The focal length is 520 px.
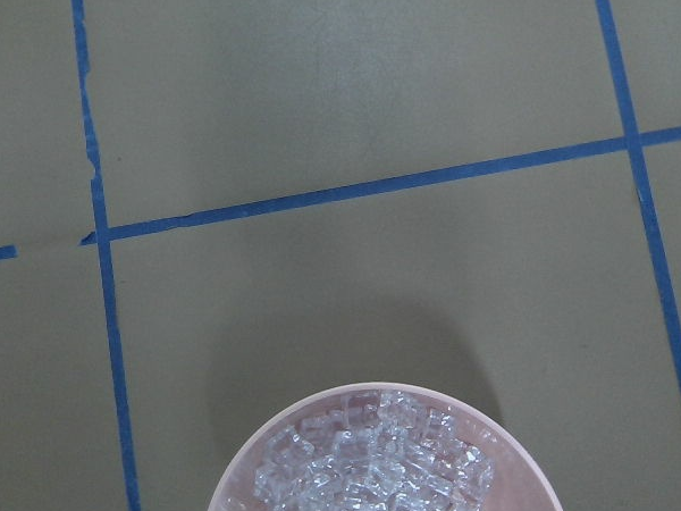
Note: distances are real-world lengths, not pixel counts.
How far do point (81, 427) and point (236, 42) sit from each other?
320 mm

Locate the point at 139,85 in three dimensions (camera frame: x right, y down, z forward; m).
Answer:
(-0.160, -0.135, 0.415)

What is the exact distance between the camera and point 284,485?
13.04 inches

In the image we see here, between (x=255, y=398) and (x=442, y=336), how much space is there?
14.5 centimetres

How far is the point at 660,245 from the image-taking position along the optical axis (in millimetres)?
374

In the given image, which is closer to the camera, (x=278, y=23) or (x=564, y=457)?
(x=564, y=457)

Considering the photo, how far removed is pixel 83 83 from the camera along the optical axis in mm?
419

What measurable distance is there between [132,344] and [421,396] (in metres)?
0.232

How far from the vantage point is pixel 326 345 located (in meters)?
0.389

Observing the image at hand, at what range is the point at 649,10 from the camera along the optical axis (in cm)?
38.5

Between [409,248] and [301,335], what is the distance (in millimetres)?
103

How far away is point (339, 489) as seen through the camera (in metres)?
0.331

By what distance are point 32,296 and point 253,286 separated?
17.6 cm

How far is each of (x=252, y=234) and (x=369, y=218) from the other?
0.090 meters

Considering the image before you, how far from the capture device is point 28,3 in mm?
428

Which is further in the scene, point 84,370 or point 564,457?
point 84,370

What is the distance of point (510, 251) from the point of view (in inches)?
15.05

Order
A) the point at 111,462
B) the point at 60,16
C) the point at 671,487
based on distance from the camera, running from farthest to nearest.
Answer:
the point at 60,16 → the point at 111,462 → the point at 671,487

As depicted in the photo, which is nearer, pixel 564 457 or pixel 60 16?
pixel 564 457

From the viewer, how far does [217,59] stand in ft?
1.347

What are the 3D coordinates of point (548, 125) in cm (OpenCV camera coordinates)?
(15.4, -9.6, 38.6)

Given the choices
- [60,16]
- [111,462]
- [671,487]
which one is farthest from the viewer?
[60,16]

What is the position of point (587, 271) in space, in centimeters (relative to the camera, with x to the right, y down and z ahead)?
(17.7, 1.2, 37.7)
